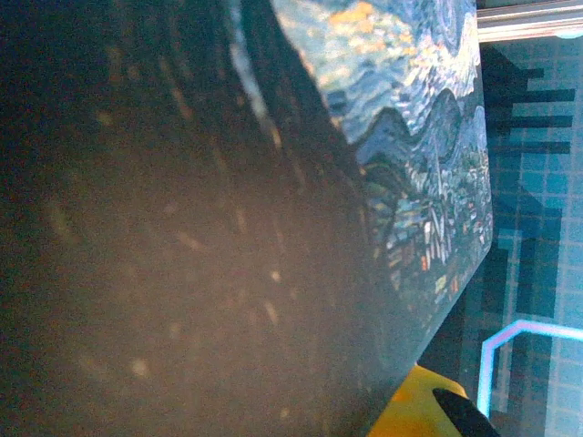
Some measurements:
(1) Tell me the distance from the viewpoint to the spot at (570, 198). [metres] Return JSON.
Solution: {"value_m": 0.559}
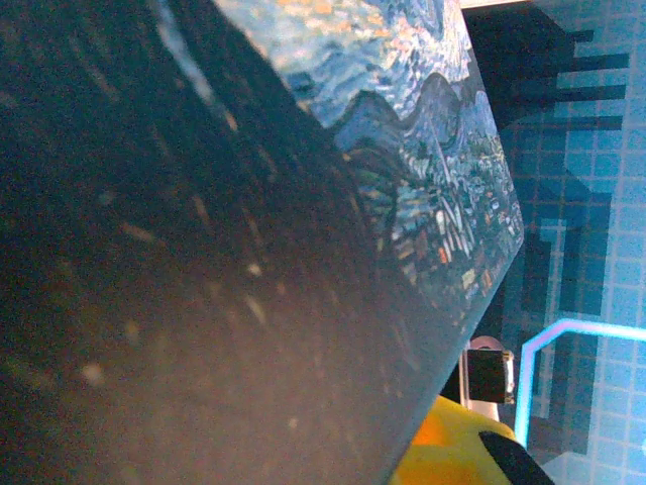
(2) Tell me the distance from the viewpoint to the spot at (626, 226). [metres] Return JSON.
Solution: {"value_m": 0.543}
